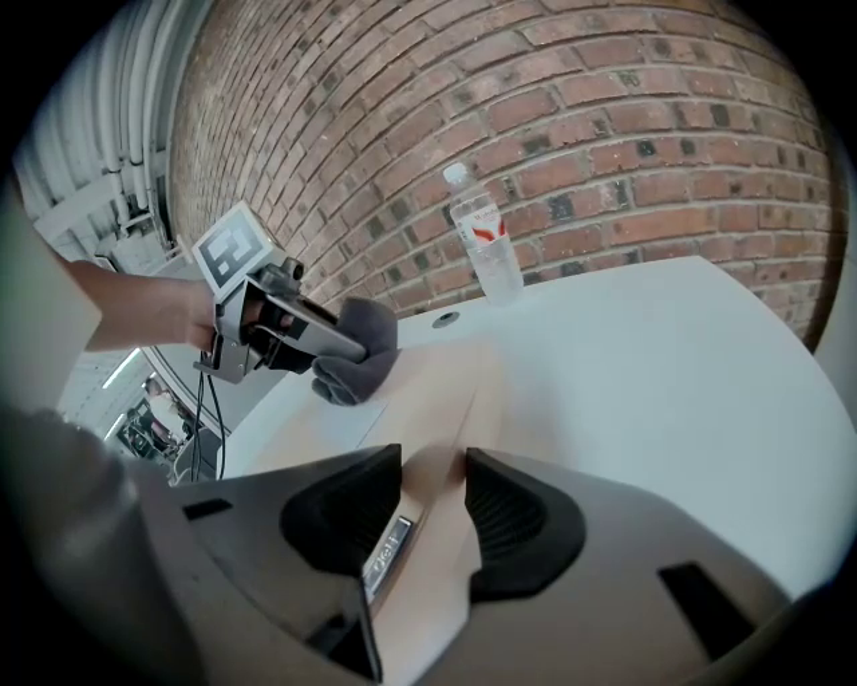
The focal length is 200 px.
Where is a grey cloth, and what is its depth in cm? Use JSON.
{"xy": [343, 382], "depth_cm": 17.6}
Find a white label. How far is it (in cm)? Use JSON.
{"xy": [480, 227], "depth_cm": 25.5}
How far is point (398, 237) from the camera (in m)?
0.412
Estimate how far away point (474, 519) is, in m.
0.084
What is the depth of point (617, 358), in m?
0.151
